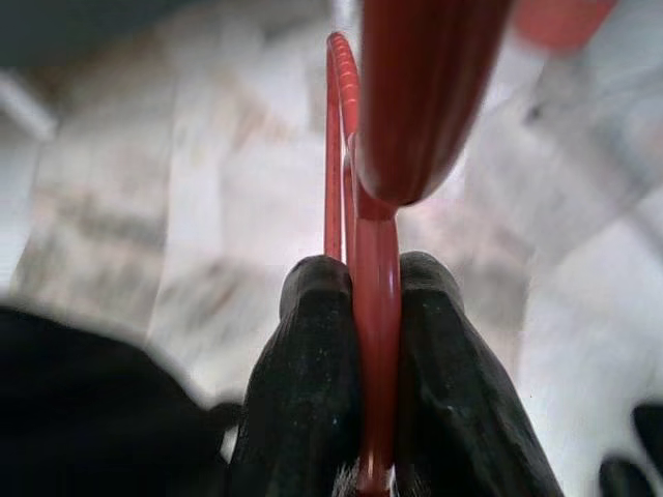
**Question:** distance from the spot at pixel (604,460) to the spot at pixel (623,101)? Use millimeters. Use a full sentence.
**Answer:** Measured in 3D, the distance from the spot at pixel (604,460) to the spot at pixel (623,101) is 696 millimeters.

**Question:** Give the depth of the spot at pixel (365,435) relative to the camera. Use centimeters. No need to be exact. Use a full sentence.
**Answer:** From the lens, the spot at pixel (365,435) is about 7 centimeters away.

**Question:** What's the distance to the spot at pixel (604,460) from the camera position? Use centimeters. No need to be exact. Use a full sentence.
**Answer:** Looking through the camera, the spot at pixel (604,460) is about 62 centimeters away.

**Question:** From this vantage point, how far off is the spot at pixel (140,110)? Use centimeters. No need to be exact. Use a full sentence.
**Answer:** The spot at pixel (140,110) lies at roughly 96 centimeters from the camera.

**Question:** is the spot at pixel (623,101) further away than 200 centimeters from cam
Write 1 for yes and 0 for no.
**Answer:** 0

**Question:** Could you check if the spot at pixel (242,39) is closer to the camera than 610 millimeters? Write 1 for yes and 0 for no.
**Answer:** 0

